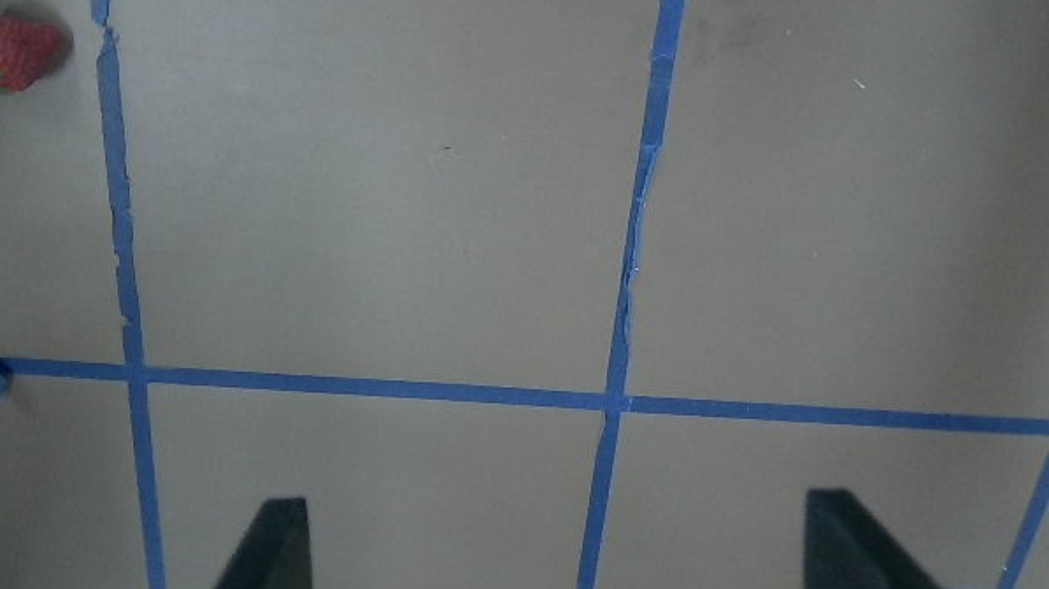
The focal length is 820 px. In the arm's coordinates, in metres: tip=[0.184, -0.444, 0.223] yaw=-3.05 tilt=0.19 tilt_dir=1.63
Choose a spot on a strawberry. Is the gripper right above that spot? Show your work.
Strawberry: pixel (9, 51)
Spot straight below the gripper: (522, 201)
Offset right in the image ≈ -0.212 m
Offset up in the image ≈ 0.077 m
Image right, in the arm's axes = (cos(yaw), sin(yaw)) = (cos(-3.05), sin(-3.05)) = (-0.996, -0.091)
Image up, in the arm's axes = (-sin(yaw), cos(yaw)) = (0.091, -0.996)
Move = offset right * image right + offset up * image up = -0.212 * (-0.996, -0.091) + 0.077 * (0.091, -0.996) = (0.218, -0.057) m
Target = tip + move = (0.184, -0.444) + (0.218, -0.057) = (0.402, -0.501) m
Length of the move = sqrt(0.218^2 + (-0.057)^2) = 0.225 m
Lined up (within 0.02 m)? 0.225 >= 0.02, so no
